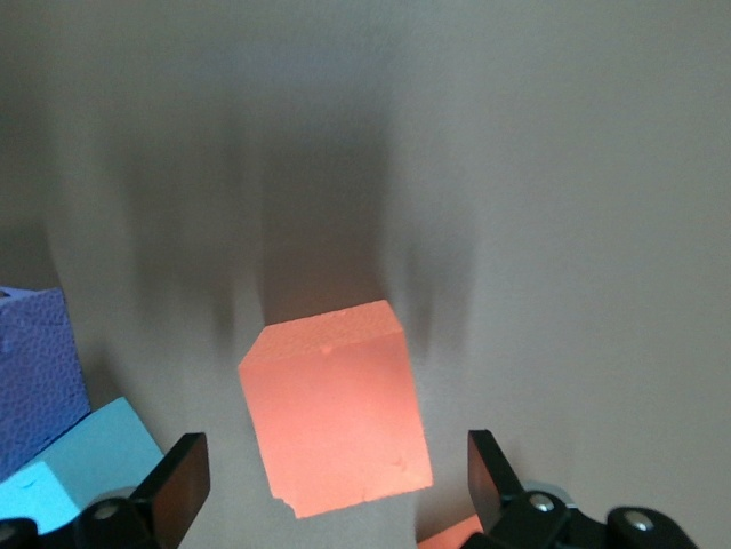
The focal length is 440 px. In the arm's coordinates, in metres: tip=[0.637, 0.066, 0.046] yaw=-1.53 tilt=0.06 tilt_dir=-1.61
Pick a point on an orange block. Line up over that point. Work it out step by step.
Orange block: at (326, 378)
Spot straight below the gripper: (339, 437)
Error right in the picture ≈ -0.004 m
Error up in the picture ≈ 0.025 m
Picture right, in the arm's axes = (cos(yaw), sin(yaw)) = (cos(-1.53), sin(-1.53)) = (0.041, -0.999)
Picture up, in the arm's axes = (-sin(yaw), cos(yaw)) = (0.999, 0.041)
Move = error right × picture right + error up × picture up = -0.004 × (0.041, -0.999) + 0.025 × (0.999, 0.041) = (0.025, 0.005) m
Goal = tip + move = (0.637, 0.066) + (0.025, 0.005) = (0.662, 0.071) m
Length of the move = √(0.025² + 0.005²) = 0.025 m
Lined up before moving (within 0.02 m)? 0.025 ≥ 0.02, so no
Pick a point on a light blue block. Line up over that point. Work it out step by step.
Light blue block: at (107, 454)
Spot straight below the gripper: (339, 437)
Error right in the picture ≈ -0.096 m
Error up in the picture ≈ -0.015 m
Picture right, in the arm's axes = (cos(yaw), sin(yaw)) = (cos(-1.53), sin(-1.53)) = (0.041, -0.999)
Picture up, in the arm's axes = (-sin(yaw), cos(yaw)) = (0.999, 0.041)
Move = error right × picture right + error up × picture up = -0.096 × (0.041, -0.999) + (-0.015) × (0.999, 0.041) = (-0.019, 0.095) m
Goal = tip + move = (0.637, 0.066) + (-0.019, 0.095) = (0.618, 0.161) m
Length of the move = √((-0.019)² + 0.095²) = 0.097 m
Lined up before moving (within 0.02 m)? 0.097 ≥ 0.02, so no
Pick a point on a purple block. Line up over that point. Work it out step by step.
Purple block: at (43, 400)
Spot straight below the gripper: (339, 437)
Error right in the picture ≈ -0.121 m
Error up in the picture ≈ 0.008 m
Picture right, in the arm's axes = (cos(yaw), sin(yaw)) = (cos(-1.53), sin(-1.53)) = (0.041, -0.999)
Picture up, in the arm's axes = (-sin(yaw), cos(yaw)) = (0.999, 0.041)
Move = error right × picture right + error up × picture up = -0.121 × (0.041, -0.999) + 0.008 × (0.999, 0.041) = (0.003, 0.121) m
Goal = tip + move = (0.637, 0.066) + (0.003, 0.121) = (0.640, 0.187) m
Length of the move = √(0.003² + 0.121²) = 0.121 m
Lined up before moving (within 0.02 m)? 0.121 ≥ 0.02, so no
